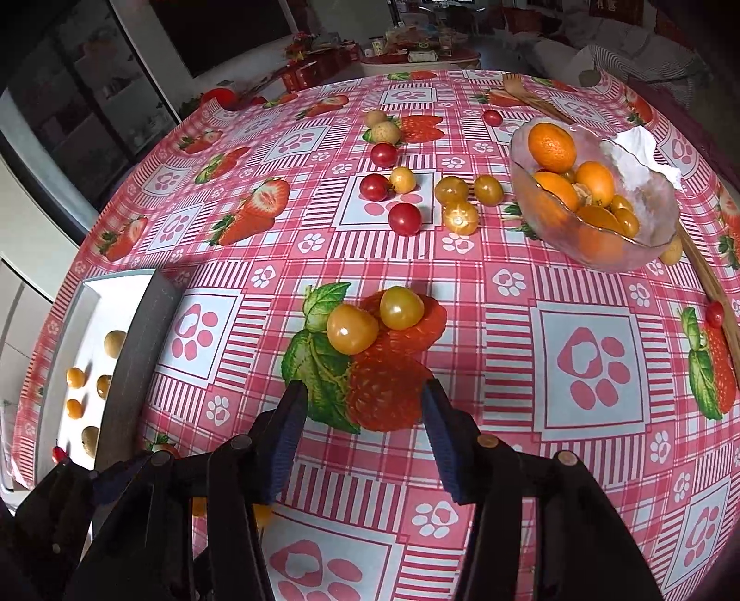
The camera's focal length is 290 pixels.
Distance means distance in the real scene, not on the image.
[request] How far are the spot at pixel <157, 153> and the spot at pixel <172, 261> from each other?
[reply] 29.6 cm
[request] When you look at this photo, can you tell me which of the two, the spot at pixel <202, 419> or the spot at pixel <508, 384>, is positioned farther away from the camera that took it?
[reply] the spot at pixel <202, 419>
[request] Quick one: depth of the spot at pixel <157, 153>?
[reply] 33.3 cm
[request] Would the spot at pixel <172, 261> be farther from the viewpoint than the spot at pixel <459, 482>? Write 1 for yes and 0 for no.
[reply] 1
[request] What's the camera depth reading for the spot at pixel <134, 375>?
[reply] 15.6 cm
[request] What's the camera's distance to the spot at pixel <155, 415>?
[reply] 15.5 cm
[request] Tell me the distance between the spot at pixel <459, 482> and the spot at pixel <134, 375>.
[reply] 21.4 cm
